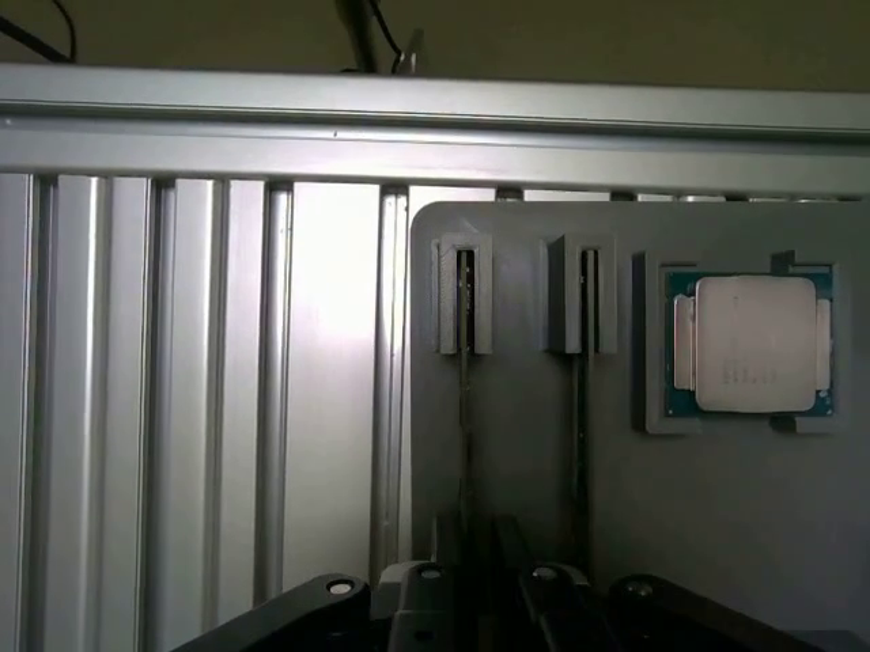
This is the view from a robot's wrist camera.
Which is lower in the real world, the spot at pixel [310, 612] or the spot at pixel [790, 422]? the spot at pixel [790, 422]
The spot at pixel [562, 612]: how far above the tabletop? 9.6cm
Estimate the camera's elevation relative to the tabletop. 18.6cm
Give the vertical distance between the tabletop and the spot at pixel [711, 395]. 2.3cm
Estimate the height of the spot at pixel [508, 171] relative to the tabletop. 0.0cm
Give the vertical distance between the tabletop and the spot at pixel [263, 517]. 0.0cm
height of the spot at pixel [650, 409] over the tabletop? 2.0cm
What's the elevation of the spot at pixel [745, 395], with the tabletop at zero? 2.3cm
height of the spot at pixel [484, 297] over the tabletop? 3.3cm
